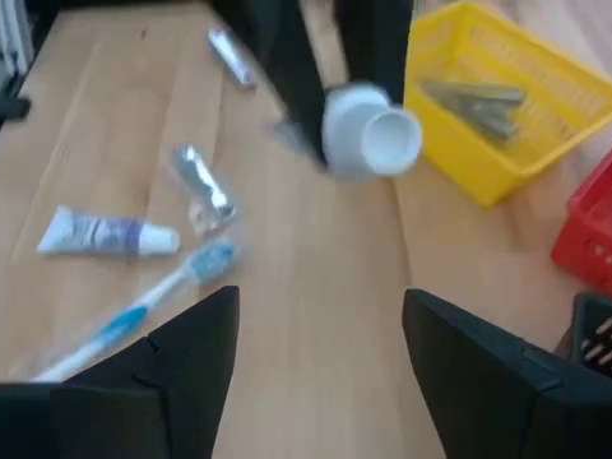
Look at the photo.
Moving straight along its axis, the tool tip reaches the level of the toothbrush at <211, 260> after 0.15 m.
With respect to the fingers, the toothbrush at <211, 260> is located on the left.
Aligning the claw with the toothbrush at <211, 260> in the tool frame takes 0.06 m left and 0.06 m down.
